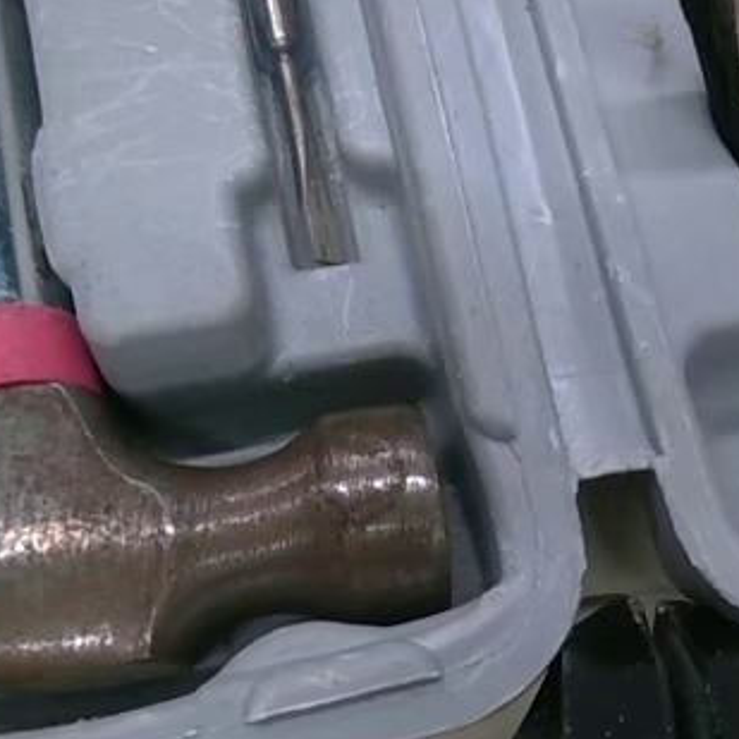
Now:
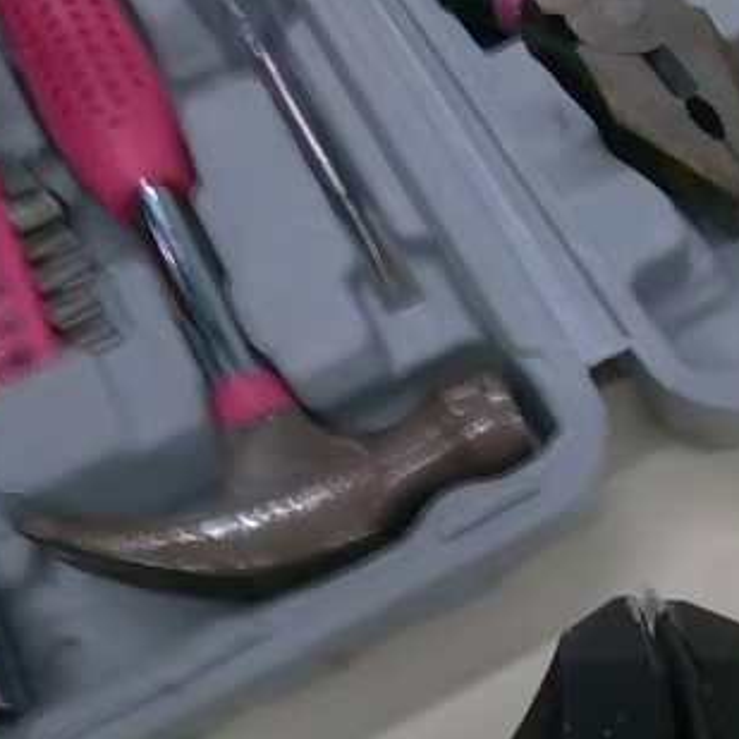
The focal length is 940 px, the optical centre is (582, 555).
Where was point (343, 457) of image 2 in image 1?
[124, 502]
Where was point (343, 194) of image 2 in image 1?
[280, 45]
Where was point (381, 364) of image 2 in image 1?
[253, 351]
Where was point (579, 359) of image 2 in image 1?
[569, 468]
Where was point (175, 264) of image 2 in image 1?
out of view
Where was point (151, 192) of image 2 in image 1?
out of view
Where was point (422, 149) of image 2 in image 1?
[423, 20]
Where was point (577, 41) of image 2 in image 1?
out of view
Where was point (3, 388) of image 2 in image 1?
out of view
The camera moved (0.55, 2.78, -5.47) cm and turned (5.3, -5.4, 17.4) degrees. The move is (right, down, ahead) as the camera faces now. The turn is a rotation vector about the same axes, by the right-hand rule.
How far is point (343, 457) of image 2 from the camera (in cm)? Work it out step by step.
In image 1: (124, 502)
Lens distortion: small
Without the rotation = (124, 502) rotated by (-5.3, 5.4, -17.4) degrees = (243, 710)
Parallax in y = 710 − 457 = 253 px
Pixels from centre = 710 − 555 = 155 px
Depth = (focal length × move down − pixels from centre × move ahead) / parallax = (940 × 2.78 − 155 × (-5.47)) / 253 = (2613.2 − (-847.85)) / 253 = 3461.05 / 253 = 13.7 cm
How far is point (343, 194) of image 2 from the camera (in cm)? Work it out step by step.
In image 1: (280, 45)
Lens distortion: small
Without the rotation = (280, 45) rotated by (-5.3, 5.4, -17.4) degrees = (268, 256)
Parallax in x = 268 − 343 = -75 px
Pixels from centre = 268 − 582 = -314 px
Depth = (focal length × move right − pixels from centre × move ahead) / parallax = (940 × 0.55 − (-314) × (-5.47)) / (-75) = (517 − 1717.58) / (-75) = -1200.58 / (-75) = 16.0 cm
